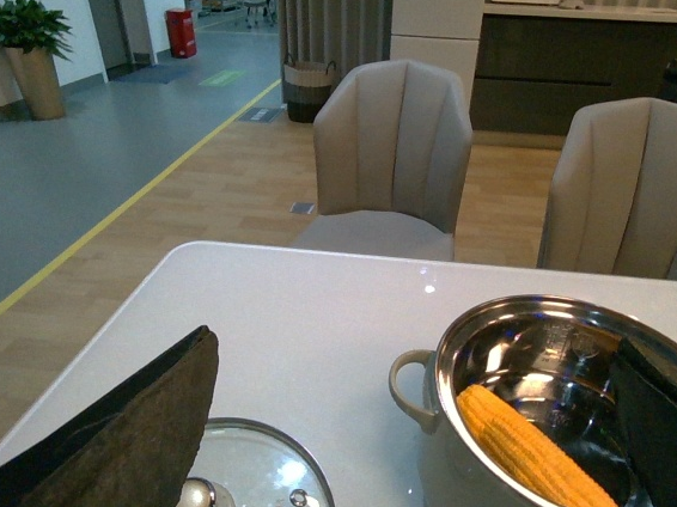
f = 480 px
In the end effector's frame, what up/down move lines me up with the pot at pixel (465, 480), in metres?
0.247 m down

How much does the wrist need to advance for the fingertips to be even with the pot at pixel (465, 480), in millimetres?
roughly 135 mm

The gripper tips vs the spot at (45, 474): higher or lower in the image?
higher

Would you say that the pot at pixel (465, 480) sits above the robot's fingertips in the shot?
no

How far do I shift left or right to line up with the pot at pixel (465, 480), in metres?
0.062 m right

